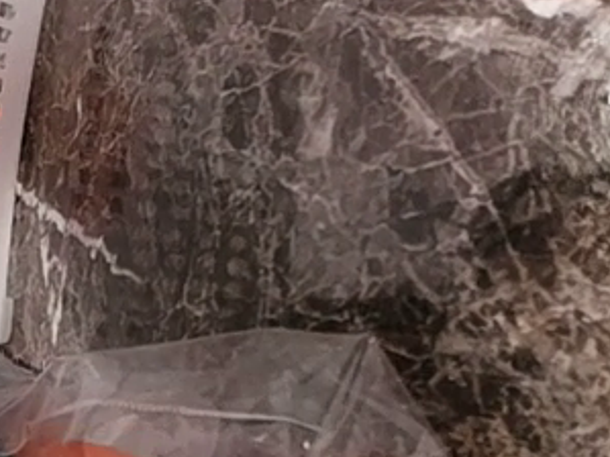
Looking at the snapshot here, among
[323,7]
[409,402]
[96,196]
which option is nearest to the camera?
[409,402]

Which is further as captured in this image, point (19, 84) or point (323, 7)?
point (19, 84)

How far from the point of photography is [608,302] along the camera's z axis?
75mm

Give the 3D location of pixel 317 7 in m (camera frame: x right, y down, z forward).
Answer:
(0.002, -0.042, 0.127)

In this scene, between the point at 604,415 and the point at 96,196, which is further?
the point at 96,196

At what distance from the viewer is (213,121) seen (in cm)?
15.2

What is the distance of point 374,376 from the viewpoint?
0.332 ft

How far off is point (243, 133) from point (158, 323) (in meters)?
0.051

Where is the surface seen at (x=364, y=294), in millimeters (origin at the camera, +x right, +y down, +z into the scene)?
(9, 10, 107)

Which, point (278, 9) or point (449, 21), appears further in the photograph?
point (278, 9)

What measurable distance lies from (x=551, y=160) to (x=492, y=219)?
11 millimetres

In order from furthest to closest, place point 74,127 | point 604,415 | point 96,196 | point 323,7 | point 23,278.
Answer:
point 23,278 > point 74,127 > point 96,196 > point 323,7 > point 604,415

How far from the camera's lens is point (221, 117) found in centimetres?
14.9

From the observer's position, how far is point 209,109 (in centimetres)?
15.5

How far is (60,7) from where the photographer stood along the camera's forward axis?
0.274 metres

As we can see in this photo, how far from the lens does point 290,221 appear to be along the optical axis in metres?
0.125

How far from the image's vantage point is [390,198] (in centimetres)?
10.5

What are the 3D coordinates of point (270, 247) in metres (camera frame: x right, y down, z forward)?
(-0.006, 0.004, 0.129)

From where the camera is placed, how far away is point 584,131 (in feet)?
0.263

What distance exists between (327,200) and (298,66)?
0.094 feet

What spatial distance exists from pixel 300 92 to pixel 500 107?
1.83 inches

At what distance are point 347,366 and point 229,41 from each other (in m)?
0.081
